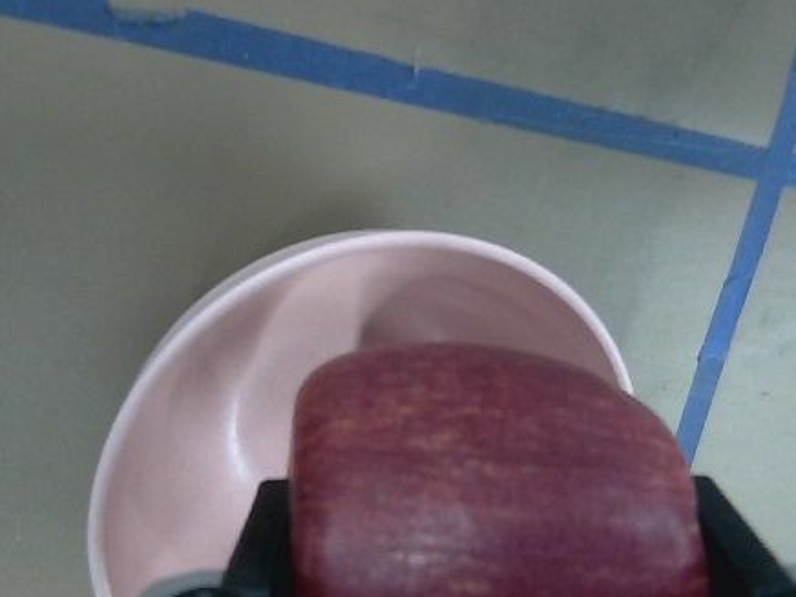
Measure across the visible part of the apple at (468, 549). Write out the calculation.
Physical span ≈ 6.1 cm
Edges: (293, 549), (701, 549)
Span in the image = 701 − 293 = 408 px
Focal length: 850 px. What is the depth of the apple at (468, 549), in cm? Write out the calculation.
Distance = focal length × physical span ÷ span in the image = 850 × 6.1 ÷ 408 = 12.7 cm
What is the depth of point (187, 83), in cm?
19.9
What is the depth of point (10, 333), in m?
0.203
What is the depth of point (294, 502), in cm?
12.7
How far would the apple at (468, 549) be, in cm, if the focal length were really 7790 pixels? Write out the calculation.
Distance = focal length × physical span ÷ span in the image = 7790 × 6.1 ÷ 408 = 116.5 cm
